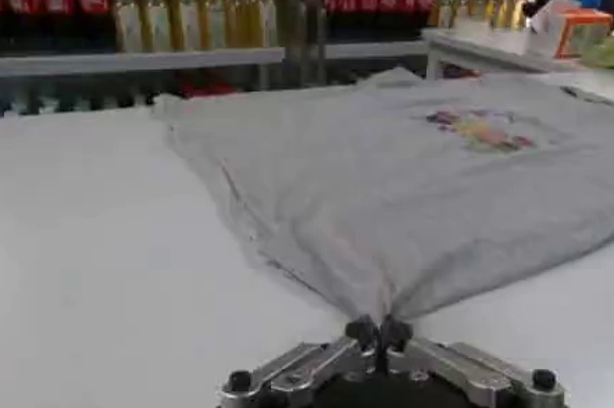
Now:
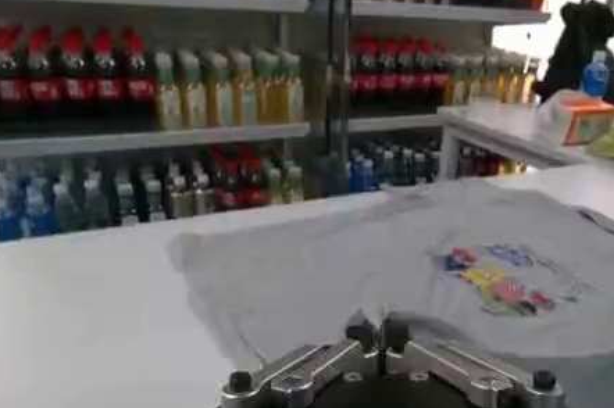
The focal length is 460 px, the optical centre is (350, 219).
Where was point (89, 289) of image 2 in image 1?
[0, 165]
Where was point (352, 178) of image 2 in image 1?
hidden
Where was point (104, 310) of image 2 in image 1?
[15, 182]
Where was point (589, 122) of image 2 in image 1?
[583, 33]
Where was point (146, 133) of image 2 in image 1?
[103, 55]
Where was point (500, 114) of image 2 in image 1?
[489, 35]
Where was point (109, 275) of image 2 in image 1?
[27, 153]
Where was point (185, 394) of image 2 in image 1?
[97, 255]
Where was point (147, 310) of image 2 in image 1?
[67, 182]
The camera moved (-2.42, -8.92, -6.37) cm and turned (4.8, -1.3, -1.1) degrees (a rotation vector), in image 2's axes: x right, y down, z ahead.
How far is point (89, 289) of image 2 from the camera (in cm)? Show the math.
Same point in image 1: (0, 165)
Lens distortion: small
With the camera's turn undone = (0, 165) rotated by (-4.8, 1.3, 1.1) degrees = (19, 198)
Shift in y = 198 - 289 = -91 px
Pixels from centre = 198 - 219 = -21 px
Depth = (focal length · move down - pixels from centre · move ahead) / shift = (460 · (-8.92) - (-21) · (-6.37)) / (-91) = (-4103.2 - 133.77) / (-91) = -4236.97 / (-91) = 46.6 cm
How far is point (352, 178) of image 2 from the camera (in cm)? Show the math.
Same point in image 1: hidden, so can't triangulate
Depth ≈ 156.9 cm
